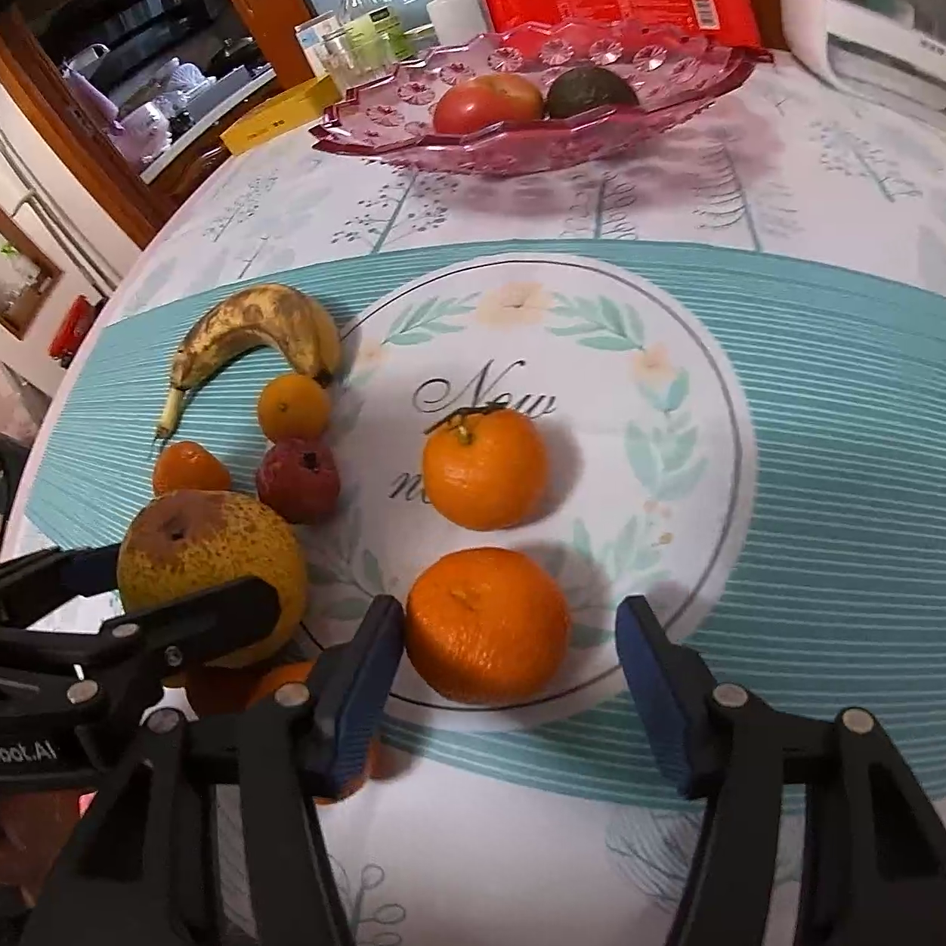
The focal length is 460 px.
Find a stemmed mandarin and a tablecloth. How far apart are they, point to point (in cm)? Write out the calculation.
Stemmed mandarin: at (486, 468), depth ≈ 13.2 cm
Tablecloth: at (886, 455), depth ≈ 13.1 cm
Offset across the image ≈ 14.9 cm
Depth offset = 13.2 - 13.1 = 0.1 cm
Straight-line distance = √(offset across the image² + depth offset²) = √(14.9² + 0.1²) = 14.9 cm
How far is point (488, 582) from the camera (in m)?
0.110
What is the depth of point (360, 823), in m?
0.124
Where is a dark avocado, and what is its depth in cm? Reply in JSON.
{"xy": [593, 93], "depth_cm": 18.6}
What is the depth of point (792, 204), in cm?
18.8
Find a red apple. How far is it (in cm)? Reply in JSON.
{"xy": [487, 104], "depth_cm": 19.3}
